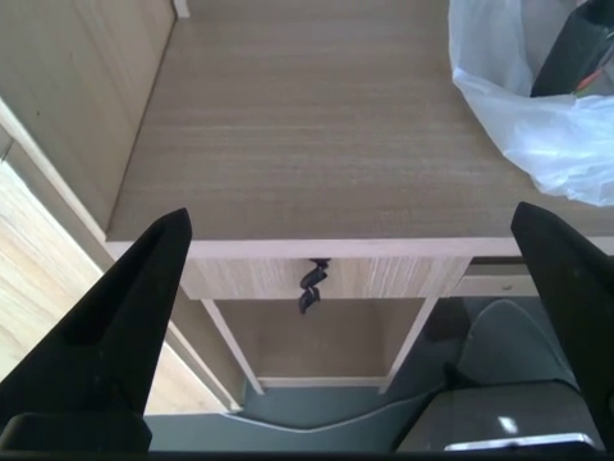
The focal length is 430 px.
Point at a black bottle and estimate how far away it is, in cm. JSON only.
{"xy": [587, 46], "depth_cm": 32.0}
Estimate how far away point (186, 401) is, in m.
0.713
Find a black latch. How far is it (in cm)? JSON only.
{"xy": [311, 284], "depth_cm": 35.6}
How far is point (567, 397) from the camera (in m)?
0.860
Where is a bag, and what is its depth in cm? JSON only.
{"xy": [594, 146], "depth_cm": 29.6}
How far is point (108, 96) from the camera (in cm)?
32.9
